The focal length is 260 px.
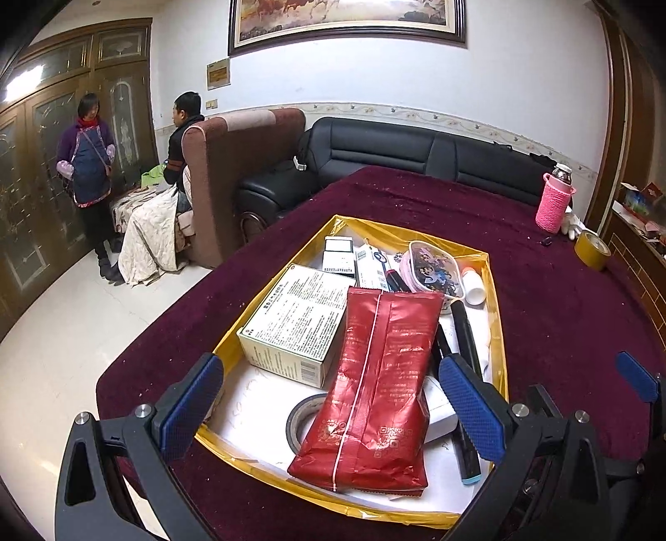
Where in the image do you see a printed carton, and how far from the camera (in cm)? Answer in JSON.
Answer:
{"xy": [296, 325], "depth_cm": 19.4}

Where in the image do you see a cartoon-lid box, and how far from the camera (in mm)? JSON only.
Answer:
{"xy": [433, 266], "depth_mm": 281}

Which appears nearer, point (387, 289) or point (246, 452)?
point (246, 452)

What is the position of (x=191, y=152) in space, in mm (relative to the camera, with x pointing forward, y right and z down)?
(1024, -702, -637)

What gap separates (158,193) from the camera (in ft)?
4.853

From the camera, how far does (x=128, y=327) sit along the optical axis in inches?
43.53

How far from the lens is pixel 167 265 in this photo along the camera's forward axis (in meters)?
1.443

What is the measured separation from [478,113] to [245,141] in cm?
147.8

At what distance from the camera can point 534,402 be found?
10.6cm

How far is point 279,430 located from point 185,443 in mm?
117

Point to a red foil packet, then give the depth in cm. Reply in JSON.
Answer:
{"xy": [375, 391], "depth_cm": 14.8}

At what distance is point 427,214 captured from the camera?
48.0 centimetres

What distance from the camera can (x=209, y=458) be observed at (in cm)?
14.2

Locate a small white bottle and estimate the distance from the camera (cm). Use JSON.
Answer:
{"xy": [475, 287], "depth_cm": 26.3}

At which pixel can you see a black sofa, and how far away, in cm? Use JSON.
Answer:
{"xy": [416, 154], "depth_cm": 134.5}

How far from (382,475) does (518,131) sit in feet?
6.396

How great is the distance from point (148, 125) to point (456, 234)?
129.39 inches

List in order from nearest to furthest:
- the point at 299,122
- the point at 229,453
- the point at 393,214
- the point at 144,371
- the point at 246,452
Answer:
the point at 229,453, the point at 246,452, the point at 144,371, the point at 393,214, the point at 299,122

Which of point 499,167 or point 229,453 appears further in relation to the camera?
point 499,167

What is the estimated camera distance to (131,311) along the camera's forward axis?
1200 mm

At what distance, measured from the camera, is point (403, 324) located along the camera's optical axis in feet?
0.593

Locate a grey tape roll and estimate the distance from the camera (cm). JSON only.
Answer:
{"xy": [298, 418], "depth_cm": 16.1}

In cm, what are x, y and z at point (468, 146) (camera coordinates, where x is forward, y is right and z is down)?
(124.2, 82.9, -81.3)
